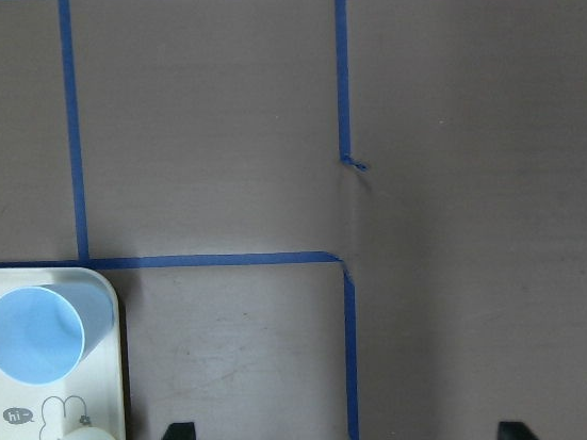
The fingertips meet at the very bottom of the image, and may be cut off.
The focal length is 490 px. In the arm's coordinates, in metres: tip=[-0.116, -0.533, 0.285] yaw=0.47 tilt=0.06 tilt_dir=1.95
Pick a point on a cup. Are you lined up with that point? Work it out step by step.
Cup: at (44, 327)
Going straight down, the gripper lands at: (327, 301)
Gap right in the picture ≈ -0.250 m
Gap up in the picture ≈ -0.015 m
Picture right, in the arm's axes = (cos(yaw), sin(yaw)) = (cos(0.47), sin(0.47)) = (0.892, 0.453)
Picture up, in the arm's axes = (-sin(yaw), cos(yaw)) = (-0.453, 0.892)
Move = gap right · picture right + gap up · picture up = -0.250 · (0.892, 0.453) + (-0.015) · (-0.453, 0.892) = (-0.216, -0.127) m
Goal = tip + move = (-0.116, -0.533) + (-0.216, -0.127) = (-0.332, -0.660) m
Length of the move = √((-0.216)² + (-0.127)²) = 0.251 m
Lined up (within 0.02 m)? 0.251 ≥ 0.02, so no
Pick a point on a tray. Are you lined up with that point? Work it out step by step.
Tray: at (17, 418)
Going straight down, the gripper lands at: (327, 301)
Gap right in the picture ≈ -0.294 m
Gap up in the picture ≈ -0.105 m
Picture right, in the arm's axes = (cos(yaw), sin(yaw)) = (cos(0.47), sin(0.47)) = (0.892, 0.453)
Picture up, in the arm's axes = (-sin(yaw), cos(yaw)) = (-0.453, 0.892)
Move = gap right · picture right + gap up · picture up = -0.294 · (0.892, 0.453) + (-0.105) · (-0.453, 0.892) = (-0.215, -0.227) m
Goal = tip + move = (-0.116, -0.533) + (-0.215, -0.227) = (-0.331, -0.760) m
Length of the move = √((-0.215)² + (-0.227)²) = 0.313 m
Lined up (within 0.02 m)? 0.313 ≥ 0.02, so no
